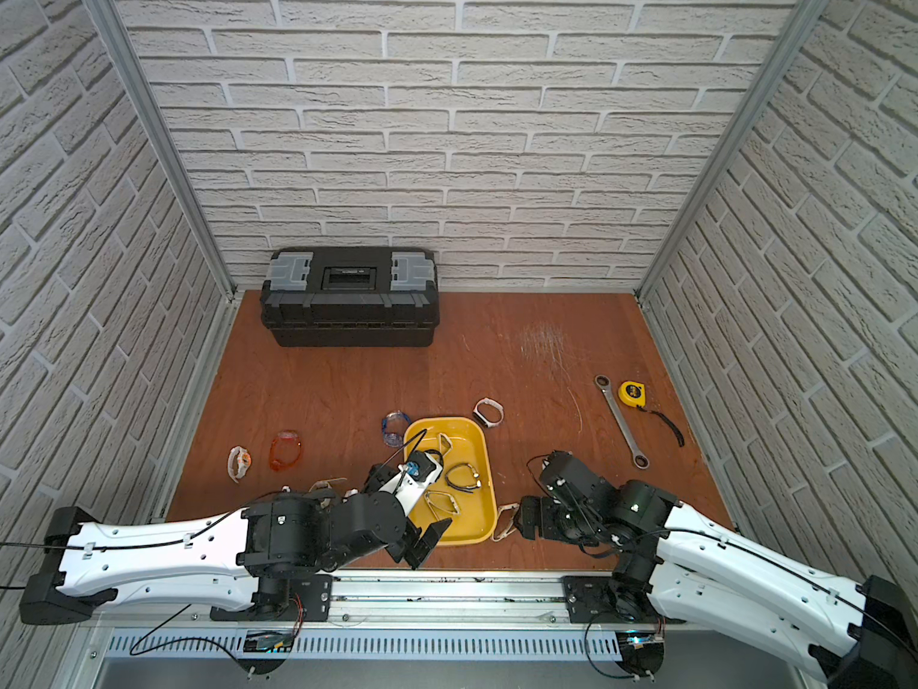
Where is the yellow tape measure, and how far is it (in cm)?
(633, 393), 99.5 cm
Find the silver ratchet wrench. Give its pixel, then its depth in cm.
(603, 381), 104.0 cm
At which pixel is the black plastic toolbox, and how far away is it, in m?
(313, 297), 0.978 m
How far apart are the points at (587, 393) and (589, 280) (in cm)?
38.4
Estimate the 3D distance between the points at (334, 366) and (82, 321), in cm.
50.3
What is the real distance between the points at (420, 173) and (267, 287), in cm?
43.7
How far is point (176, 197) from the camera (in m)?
1.004
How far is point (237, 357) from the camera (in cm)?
109.4
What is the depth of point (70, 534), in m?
0.454
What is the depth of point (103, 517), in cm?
78.4
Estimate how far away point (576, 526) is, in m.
0.667
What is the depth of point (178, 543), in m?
0.460
